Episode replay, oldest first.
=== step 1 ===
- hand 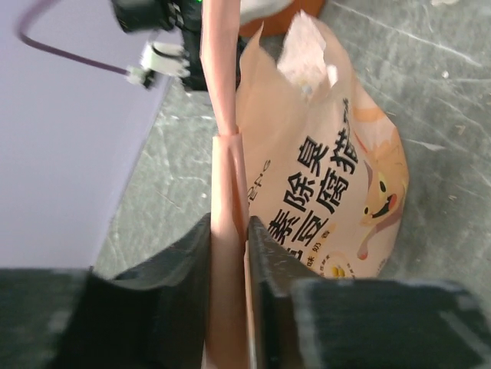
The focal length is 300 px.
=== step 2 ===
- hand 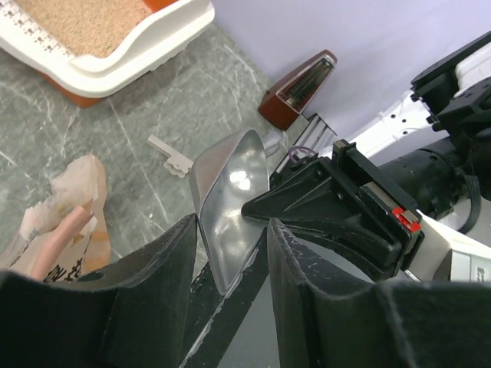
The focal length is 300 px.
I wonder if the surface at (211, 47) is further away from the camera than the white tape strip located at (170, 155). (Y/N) Y.
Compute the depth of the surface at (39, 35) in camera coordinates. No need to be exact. It's about 43 cm away.
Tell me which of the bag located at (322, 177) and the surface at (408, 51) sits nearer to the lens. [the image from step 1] Going with the bag located at (322, 177).
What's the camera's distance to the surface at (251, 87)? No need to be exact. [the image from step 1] Estimated at 16 cm.
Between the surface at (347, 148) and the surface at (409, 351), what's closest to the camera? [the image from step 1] Should be the surface at (409, 351).
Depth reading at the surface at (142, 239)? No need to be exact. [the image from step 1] Looks like 64 cm.
